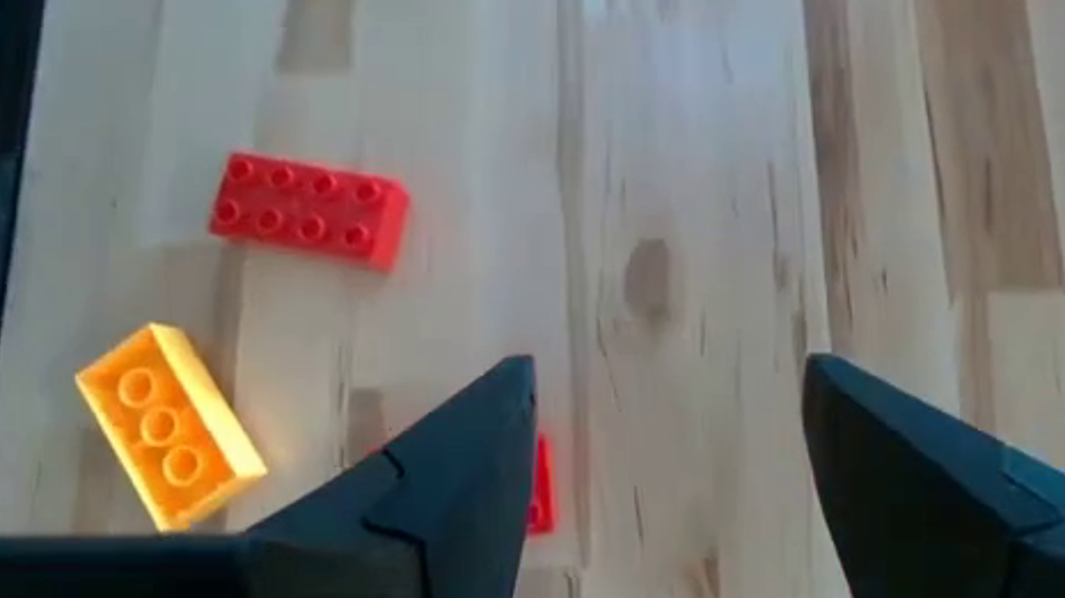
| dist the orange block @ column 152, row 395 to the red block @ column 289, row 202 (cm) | 8.0 |
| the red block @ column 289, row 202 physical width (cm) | 3.0 |
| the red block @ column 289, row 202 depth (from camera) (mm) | 265 |
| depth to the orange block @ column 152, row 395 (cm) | 25.3 |
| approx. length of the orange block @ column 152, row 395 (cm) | 6.7 |
